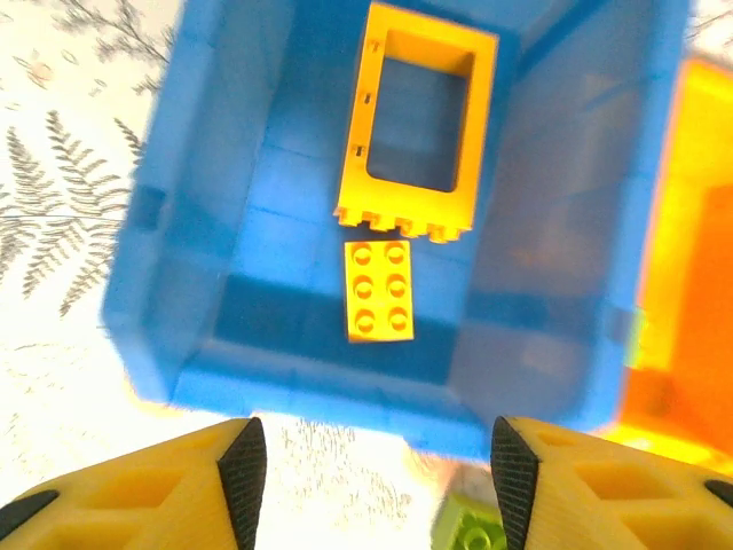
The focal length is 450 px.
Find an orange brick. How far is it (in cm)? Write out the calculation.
Position in the image: (379, 291)
Opposite edges: (377, 240), (380, 340)
Size in the image = √((380 − 377)² + (340 − 240)²) = 100 px
Physical size ≈ 4.8 cm
Depth = focal length × physical size ÷ size in the image = 450 × 4.8 ÷ 100 = 21.6 cm
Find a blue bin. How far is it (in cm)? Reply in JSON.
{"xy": [194, 229], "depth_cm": 14.6}
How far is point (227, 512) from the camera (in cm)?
7.2
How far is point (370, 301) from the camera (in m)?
0.212
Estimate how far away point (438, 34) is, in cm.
21.3
